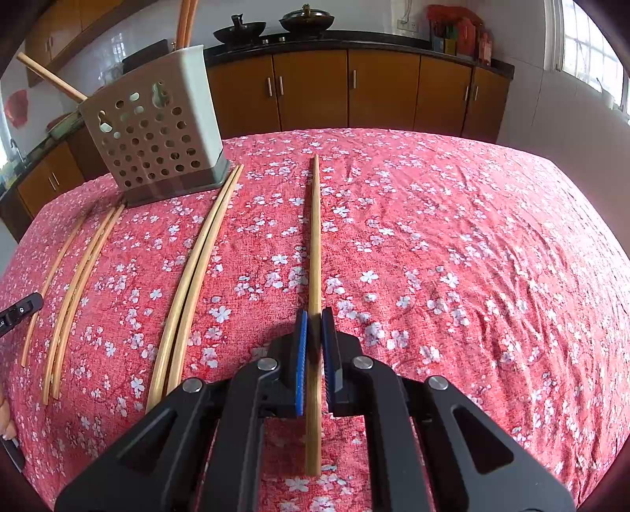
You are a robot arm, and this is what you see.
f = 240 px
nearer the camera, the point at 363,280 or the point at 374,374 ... The point at 374,374.
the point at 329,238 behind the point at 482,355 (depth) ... 6.5 centimeters.
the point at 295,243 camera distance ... 16.9 centimeters.
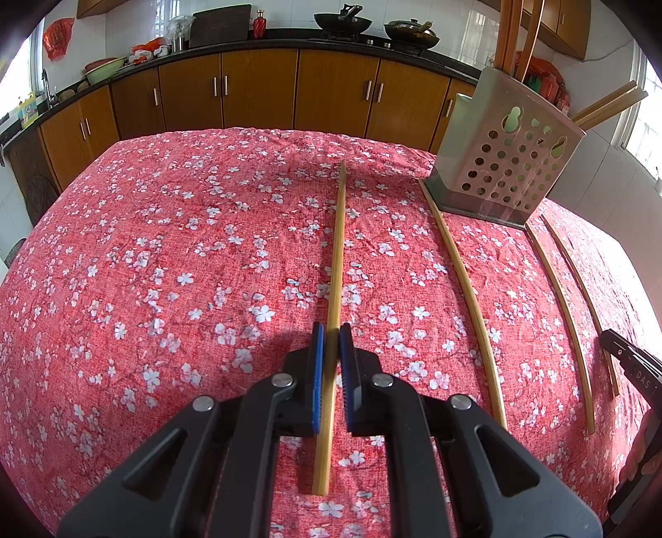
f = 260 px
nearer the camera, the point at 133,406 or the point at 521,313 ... The point at 133,406.
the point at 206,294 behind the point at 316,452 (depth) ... 4.4 centimeters.
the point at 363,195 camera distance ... 21.6 centimeters.
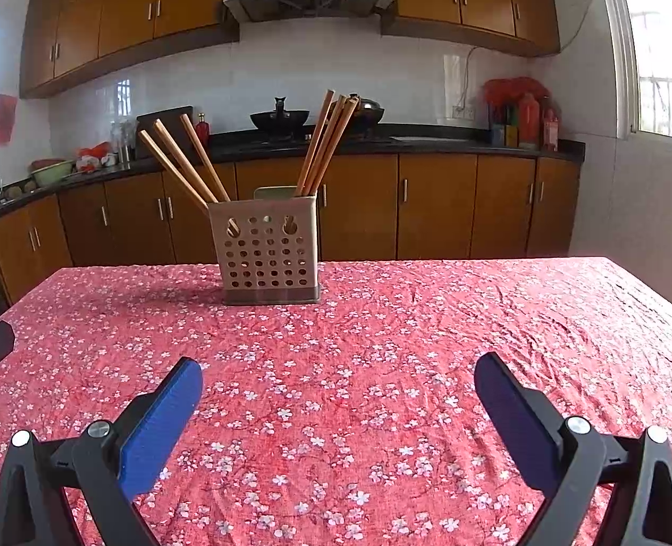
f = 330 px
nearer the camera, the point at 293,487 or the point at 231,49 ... The point at 293,487.
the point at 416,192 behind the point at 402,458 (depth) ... 129.2 centimeters.
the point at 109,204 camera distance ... 140.5 centimeters.
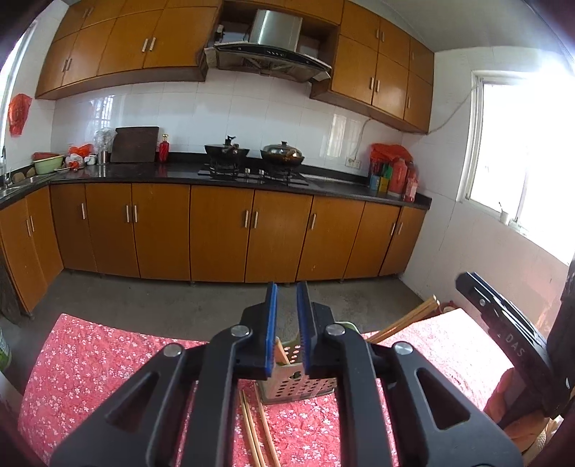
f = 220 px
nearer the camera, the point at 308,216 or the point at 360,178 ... The point at 308,216.
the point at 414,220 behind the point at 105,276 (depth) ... 49.1 centimeters.
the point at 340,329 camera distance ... 6.9 centimeters.
